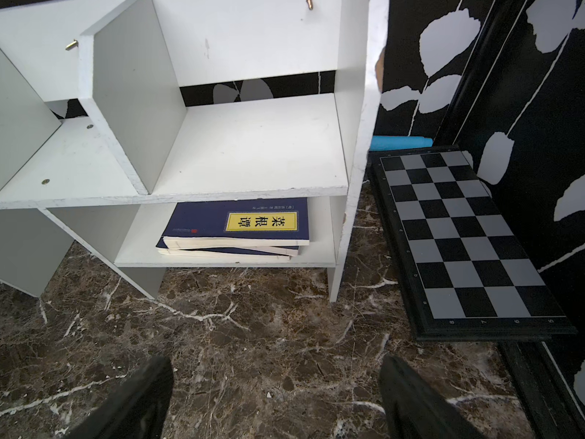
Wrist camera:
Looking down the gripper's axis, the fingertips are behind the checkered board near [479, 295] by twenty-one centimetres.
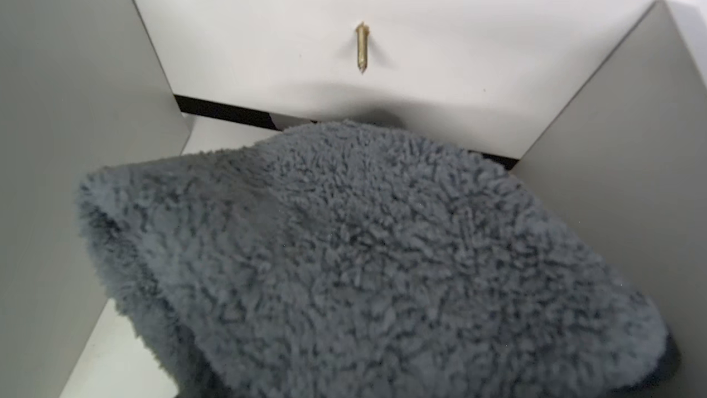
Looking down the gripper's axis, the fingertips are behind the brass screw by eight centimetres.
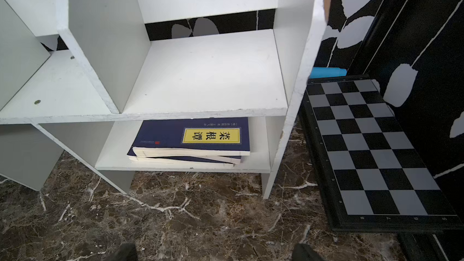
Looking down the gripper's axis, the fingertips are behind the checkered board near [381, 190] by twenty centimetres.
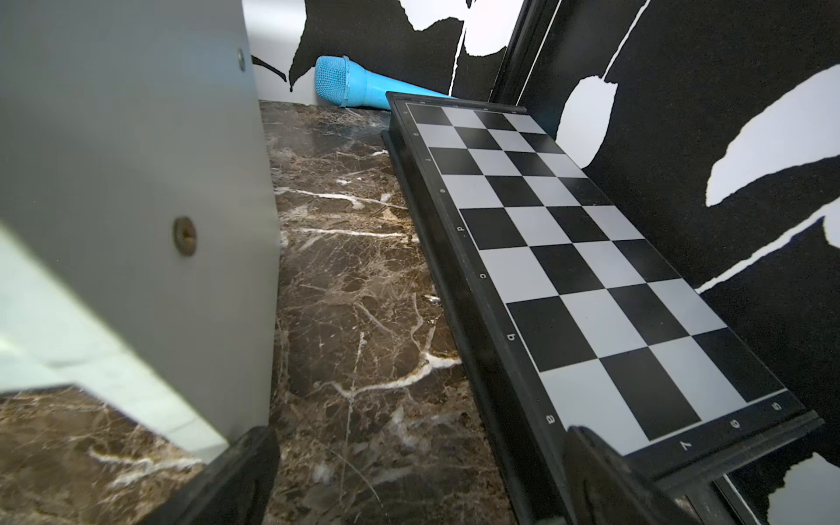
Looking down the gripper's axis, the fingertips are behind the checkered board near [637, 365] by six centimetres.
